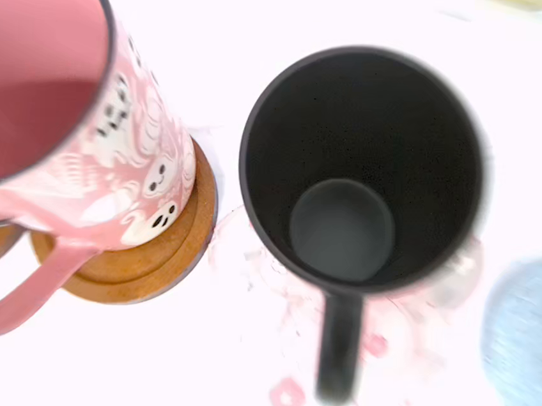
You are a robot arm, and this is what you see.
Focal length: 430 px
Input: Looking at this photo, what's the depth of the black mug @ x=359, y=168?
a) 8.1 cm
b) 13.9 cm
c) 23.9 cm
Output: c
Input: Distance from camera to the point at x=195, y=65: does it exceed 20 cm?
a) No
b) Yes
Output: b
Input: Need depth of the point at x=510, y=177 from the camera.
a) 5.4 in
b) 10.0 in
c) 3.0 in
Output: b
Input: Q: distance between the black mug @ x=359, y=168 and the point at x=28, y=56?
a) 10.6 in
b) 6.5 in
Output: b
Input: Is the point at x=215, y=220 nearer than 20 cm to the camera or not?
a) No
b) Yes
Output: a
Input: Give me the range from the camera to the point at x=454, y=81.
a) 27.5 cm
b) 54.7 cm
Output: a
